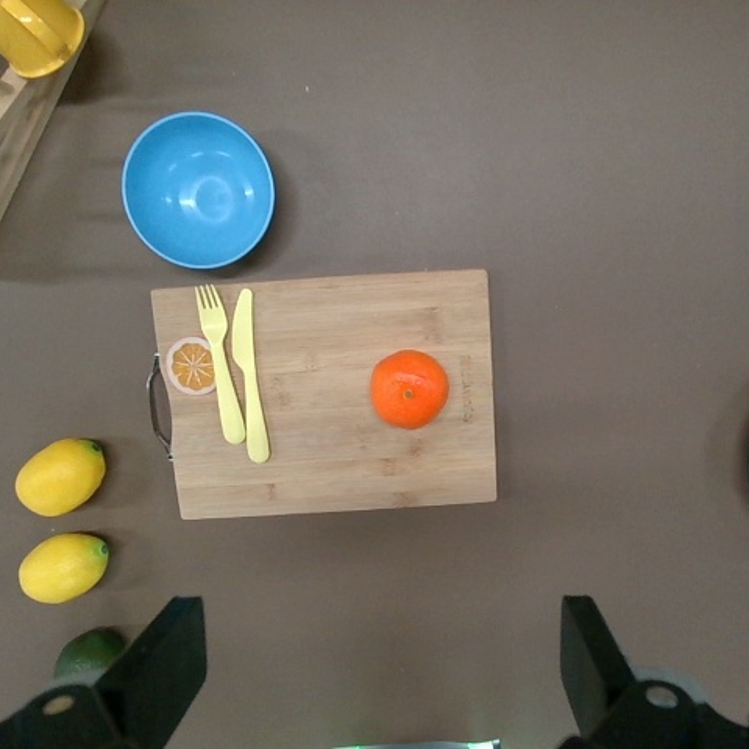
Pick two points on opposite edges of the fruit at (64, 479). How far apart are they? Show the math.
Physical size ≈ 6.3 cm
Opposite edges: (43, 448), (80, 503)
Apparent size = √((80 - 43)² + (503 - 448)²) = 66 px
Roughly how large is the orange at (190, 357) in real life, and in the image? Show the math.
Physical size ≈ 5.6 cm
Opposite edges: (190, 337), (190, 394)
Apparent size = 394 - 337 = 57 px
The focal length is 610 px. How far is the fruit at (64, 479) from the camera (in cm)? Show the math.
Distance = focal length · physical size / apparent size = 610 · 6.3 / 66 = 58.2 cm
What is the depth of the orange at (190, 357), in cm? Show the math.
Distance = focal length · physical size / apparent size = 610 · 5.6 / 57 = 59.9 cm
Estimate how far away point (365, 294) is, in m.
0.590
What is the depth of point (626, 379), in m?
0.622
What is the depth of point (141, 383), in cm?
61.4
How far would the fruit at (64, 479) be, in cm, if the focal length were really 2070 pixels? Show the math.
Distance = focal length · physical size / apparent size = 2070 · 6.3 / 66 = 197.6 cm
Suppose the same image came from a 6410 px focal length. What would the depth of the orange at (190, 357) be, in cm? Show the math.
Distance = focal length · physical size / apparent size = 6410 · 5.6 / 57 = 629.8 cm
